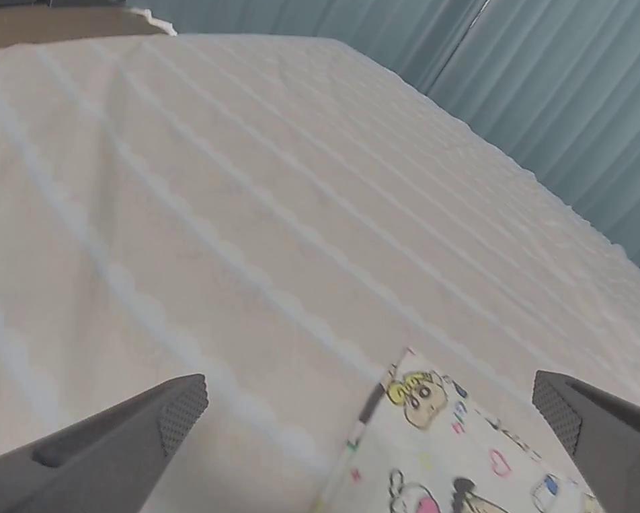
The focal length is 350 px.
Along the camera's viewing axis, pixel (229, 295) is 0.234 metres out.
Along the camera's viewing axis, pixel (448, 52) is 1.072 metres out.
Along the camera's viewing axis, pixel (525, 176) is 0.878 metres out.
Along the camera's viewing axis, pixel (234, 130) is 0.371 metres out.
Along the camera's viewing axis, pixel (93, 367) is 0.165 metres out.
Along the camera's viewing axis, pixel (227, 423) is 0.180 metres out.
